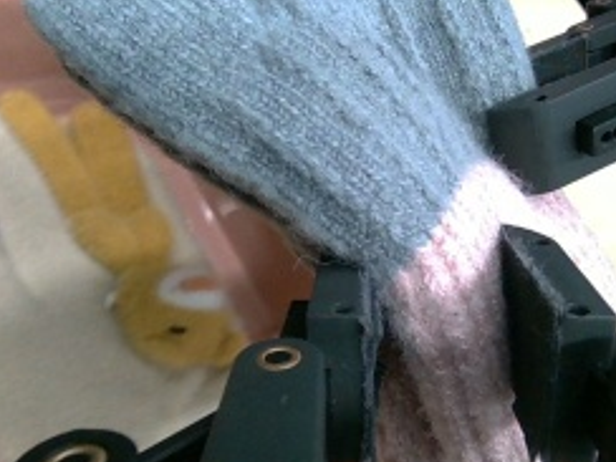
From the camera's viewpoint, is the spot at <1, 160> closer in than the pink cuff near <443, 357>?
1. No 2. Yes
1
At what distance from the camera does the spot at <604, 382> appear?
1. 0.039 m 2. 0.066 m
2
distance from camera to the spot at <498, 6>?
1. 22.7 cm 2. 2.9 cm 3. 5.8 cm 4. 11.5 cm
4
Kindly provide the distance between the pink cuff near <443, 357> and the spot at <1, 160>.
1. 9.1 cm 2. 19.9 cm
2
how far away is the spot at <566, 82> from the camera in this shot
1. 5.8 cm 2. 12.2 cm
2
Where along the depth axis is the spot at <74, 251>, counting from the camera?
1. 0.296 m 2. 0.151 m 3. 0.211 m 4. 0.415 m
3
